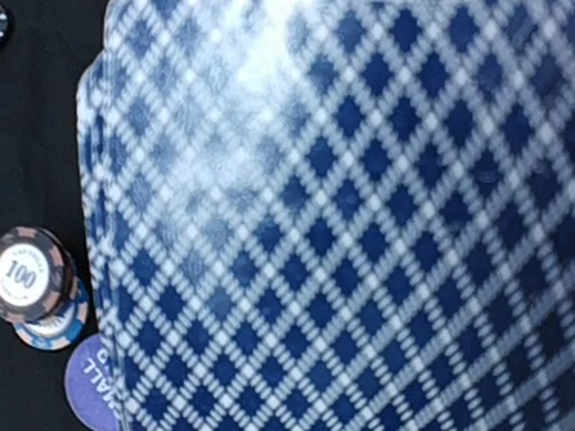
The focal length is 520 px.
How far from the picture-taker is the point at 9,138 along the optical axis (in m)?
0.24

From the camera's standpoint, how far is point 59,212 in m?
0.24

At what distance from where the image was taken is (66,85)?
0.831ft

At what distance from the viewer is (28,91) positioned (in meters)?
0.25

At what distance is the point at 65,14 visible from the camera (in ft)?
0.87

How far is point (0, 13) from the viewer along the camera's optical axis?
259mm

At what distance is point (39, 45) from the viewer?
25.9 cm

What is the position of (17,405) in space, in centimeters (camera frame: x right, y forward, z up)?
(-12.6, 21.0, -8.7)

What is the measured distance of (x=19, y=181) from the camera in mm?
238

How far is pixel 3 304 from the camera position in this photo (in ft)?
0.63

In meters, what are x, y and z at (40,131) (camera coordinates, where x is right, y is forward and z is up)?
(-0.127, 0.246, 0.042)
